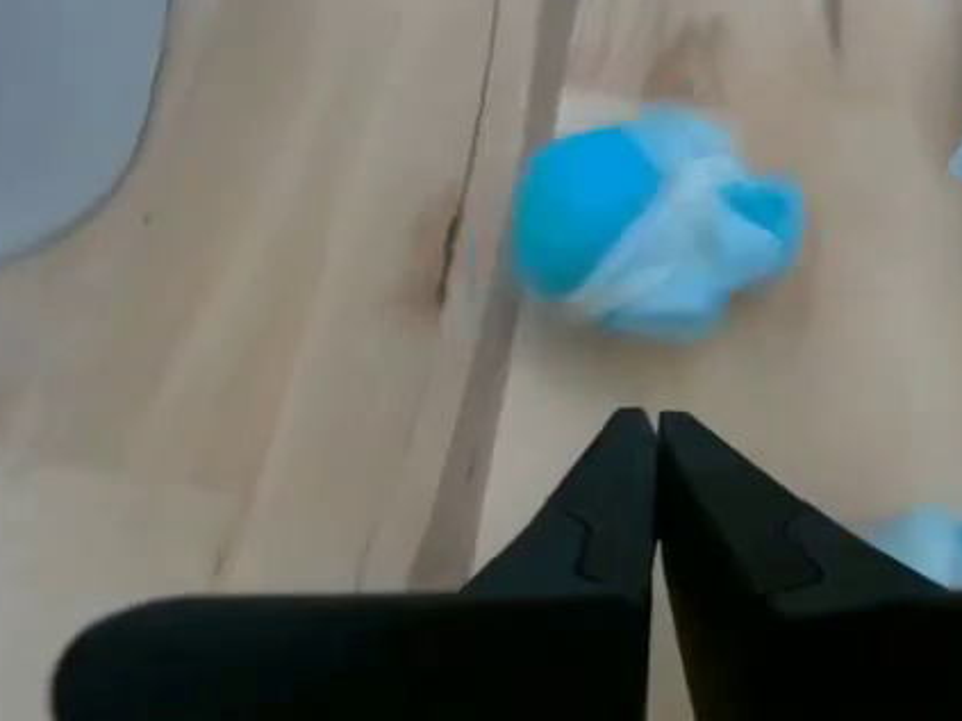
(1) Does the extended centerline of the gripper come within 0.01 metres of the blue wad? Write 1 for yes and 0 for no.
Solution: 0
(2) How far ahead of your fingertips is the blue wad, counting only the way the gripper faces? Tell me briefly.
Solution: 0.039 metres forward.
